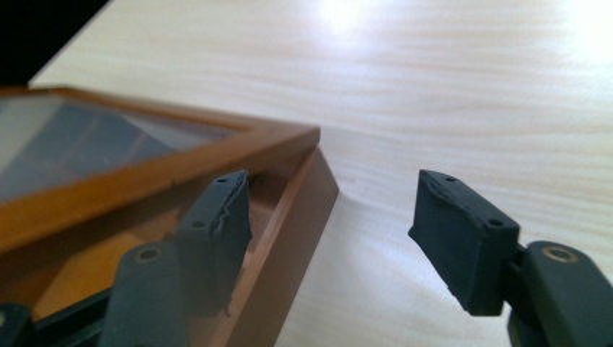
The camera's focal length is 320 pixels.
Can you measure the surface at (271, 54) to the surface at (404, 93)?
14.1 centimeters
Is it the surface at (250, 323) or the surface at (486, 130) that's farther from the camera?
The surface at (486, 130)
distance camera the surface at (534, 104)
19.4 centimeters
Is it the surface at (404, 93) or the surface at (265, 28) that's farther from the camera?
The surface at (265, 28)
